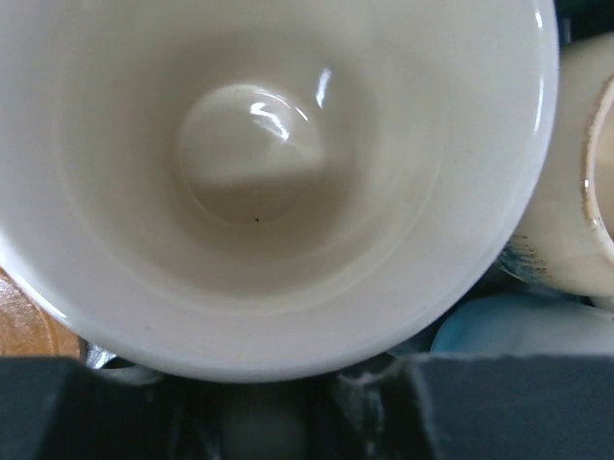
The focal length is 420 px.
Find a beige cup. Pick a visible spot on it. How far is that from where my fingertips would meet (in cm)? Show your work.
Where the fingertips would meet: at (257, 285), depth ≈ 14.9 cm
Beige cup: at (585, 246), depth ≈ 13.1 cm
Ahead = object depth - fingertip depth = 13.1 - 14.9 = -1.8 cm
Right of the fingertips ≈ 10.5 cm
Down from the fingertips ≈ -1.4 cm
Distance = √(ahead² + right² + down²) = √((-1.8)² + 10.5² + (-1.4)²) = 10.7 cm
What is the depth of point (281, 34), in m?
0.129
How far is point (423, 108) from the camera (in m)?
0.096
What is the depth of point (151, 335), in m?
0.068
